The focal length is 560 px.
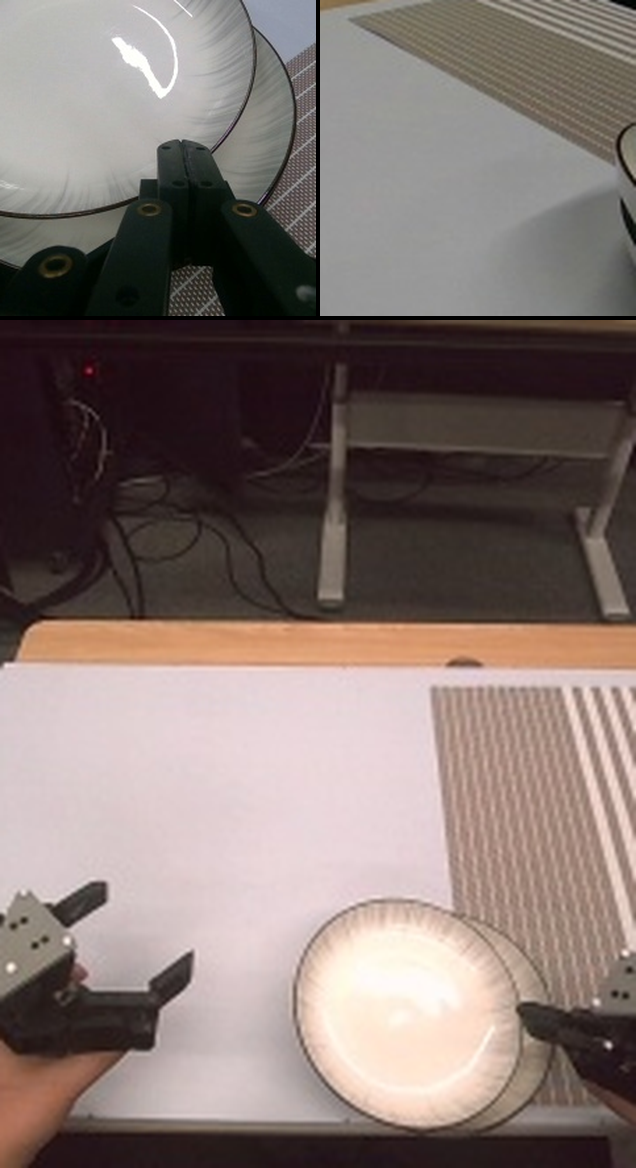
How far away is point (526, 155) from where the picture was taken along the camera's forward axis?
0.36 m

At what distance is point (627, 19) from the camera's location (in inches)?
24.01

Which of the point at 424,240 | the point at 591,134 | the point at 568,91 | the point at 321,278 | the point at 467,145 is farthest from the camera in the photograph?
the point at 568,91

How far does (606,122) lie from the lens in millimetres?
412

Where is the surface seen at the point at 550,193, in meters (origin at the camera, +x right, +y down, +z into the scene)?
(0.038, 0.020, 0.326)

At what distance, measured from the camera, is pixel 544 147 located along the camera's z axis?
0.37 m

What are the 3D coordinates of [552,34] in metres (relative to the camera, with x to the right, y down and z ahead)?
(0.064, -0.112, 0.542)

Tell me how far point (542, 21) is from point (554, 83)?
139mm

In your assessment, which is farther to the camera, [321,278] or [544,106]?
[544,106]

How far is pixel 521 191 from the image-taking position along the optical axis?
0.32m

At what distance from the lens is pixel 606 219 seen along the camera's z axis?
31.5 centimetres

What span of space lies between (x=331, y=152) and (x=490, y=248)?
0.367 ft

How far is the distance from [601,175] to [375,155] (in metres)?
0.13

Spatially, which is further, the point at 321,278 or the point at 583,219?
the point at 583,219

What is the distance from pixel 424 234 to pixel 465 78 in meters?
0.19

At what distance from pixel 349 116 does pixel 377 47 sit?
0.12 m

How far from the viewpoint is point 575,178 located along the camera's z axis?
1.130 ft

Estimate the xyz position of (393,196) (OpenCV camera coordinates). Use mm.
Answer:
(-46, 21, 296)

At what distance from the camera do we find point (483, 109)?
1.314 ft

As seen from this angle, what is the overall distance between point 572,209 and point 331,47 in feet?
0.80

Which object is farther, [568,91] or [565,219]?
[568,91]

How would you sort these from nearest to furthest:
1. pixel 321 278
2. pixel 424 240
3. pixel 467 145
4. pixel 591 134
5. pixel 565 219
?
pixel 321 278 < pixel 424 240 < pixel 565 219 < pixel 467 145 < pixel 591 134

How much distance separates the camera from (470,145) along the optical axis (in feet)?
1.17
